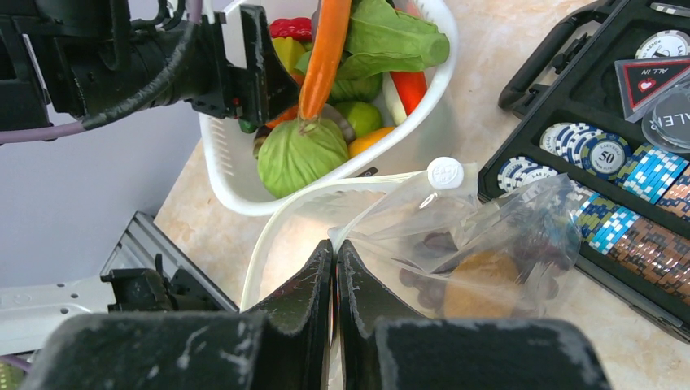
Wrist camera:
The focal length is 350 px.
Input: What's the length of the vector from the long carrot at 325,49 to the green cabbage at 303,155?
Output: 101 mm.
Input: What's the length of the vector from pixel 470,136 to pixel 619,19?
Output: 168 mm.
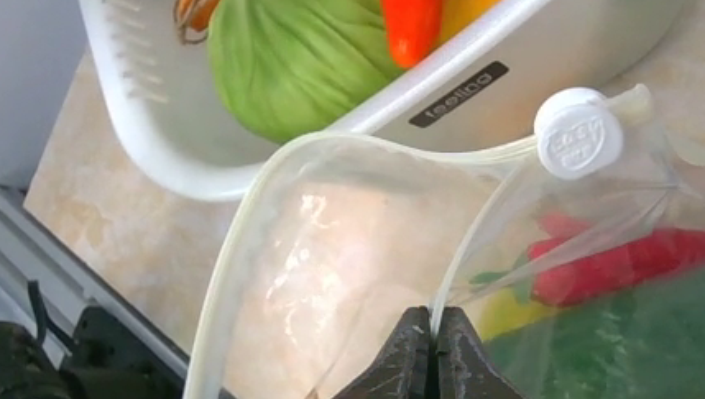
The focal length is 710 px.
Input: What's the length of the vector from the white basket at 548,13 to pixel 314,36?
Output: 96 mm.
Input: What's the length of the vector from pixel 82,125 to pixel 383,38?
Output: 421 mm.
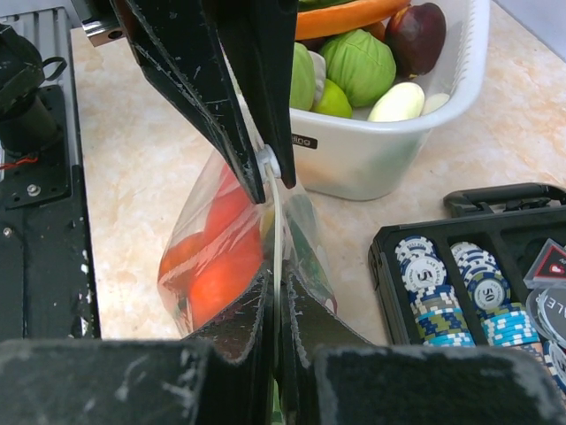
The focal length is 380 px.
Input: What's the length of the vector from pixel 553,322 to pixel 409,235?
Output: 131 mm.
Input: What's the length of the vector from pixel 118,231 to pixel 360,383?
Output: 434 mm.
